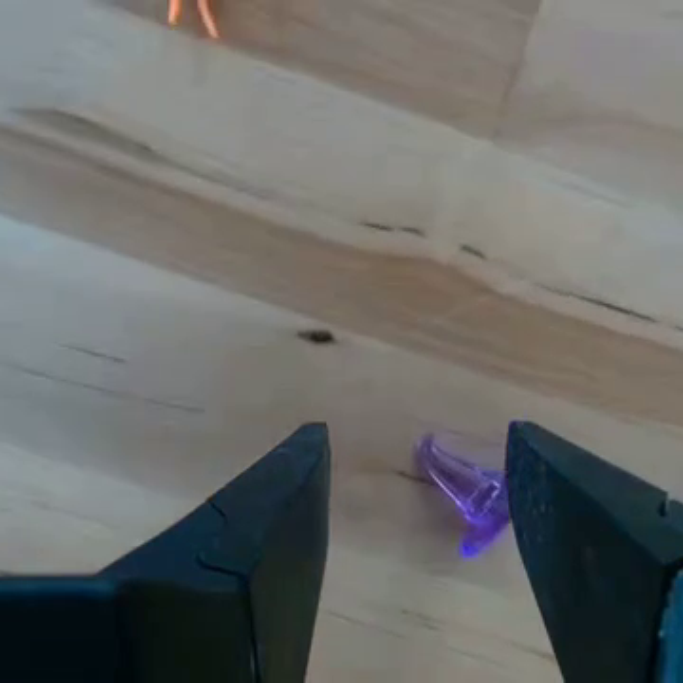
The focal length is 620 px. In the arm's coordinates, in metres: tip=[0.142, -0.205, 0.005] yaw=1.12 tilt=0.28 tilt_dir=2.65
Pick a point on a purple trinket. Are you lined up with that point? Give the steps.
Purple trinket: pixel (461, 488)
Where the gripper would land: (418, 423)
Gap right in the picture ~ 0.009 m
Gap up in the picture ~ -0.014 m
Picture right, in the arm's axes = (cos(yaw), sin(yaw)) = (cos(1.12), sin(1.12)) = (0.436, 0.900)
Picture up, in the arm's axes = (-sin(yaw), cos(yaw)) = (-0.900, 0.436)
Move = gap right * picture right + gap up * picture up = 0.009 * (0.436, 0.900) + (-0.014) * (-0.900, 0.436) = (0.017, 0.002) m
Goal = tip + move = (0.142, -0.205) + (0.017, 0.002) = (0.159, -0.203) m
Length of the move = sqrt(0.017**2 + 0.002**2) = 0.017 m
Lined up (within 0.02 m)? 0.017 < 0.02, so yes
